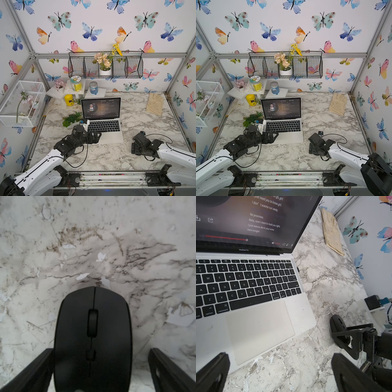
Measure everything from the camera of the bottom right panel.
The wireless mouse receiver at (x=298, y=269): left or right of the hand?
right
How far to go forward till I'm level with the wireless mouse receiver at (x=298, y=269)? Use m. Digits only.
0.29
